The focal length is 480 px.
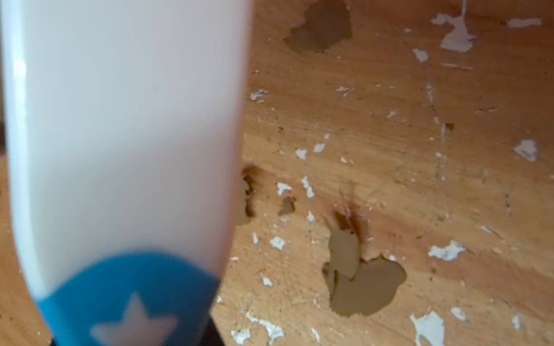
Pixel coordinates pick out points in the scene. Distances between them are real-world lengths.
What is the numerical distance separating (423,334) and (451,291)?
0.061 ft

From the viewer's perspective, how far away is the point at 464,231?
21.3cm

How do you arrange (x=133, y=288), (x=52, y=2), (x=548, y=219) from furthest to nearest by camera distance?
(x=548, y=219)
(x=133, y=288)
(x=52, y=2)

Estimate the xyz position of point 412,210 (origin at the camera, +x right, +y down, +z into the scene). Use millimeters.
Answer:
(49, 11, 218)

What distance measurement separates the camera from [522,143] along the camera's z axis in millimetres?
206

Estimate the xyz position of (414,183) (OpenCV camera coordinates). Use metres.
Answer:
(0.050, 0.001, 0.218)

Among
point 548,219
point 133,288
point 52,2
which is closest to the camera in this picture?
point 52,2

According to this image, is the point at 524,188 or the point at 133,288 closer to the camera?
the point at 133,288

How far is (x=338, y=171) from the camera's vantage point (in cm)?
22.7

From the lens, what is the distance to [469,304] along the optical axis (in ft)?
0.702

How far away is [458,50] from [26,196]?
189 millimetres

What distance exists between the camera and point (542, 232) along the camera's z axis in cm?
20.6

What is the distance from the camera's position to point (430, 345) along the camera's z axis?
0.718ft

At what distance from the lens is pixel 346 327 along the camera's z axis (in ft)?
0.750

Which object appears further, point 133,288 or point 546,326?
point 546,326

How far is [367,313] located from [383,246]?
26 millimetres

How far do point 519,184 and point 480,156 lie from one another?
0.047ft

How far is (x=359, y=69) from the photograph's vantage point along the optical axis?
0.729 ft

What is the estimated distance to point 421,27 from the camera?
0.702 ft

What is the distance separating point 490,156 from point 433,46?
1.70 inches

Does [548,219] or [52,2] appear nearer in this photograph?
[52,2]

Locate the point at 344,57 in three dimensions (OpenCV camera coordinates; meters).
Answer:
(0.028, -0.048, 0.224)

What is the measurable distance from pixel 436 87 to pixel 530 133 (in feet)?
0.107
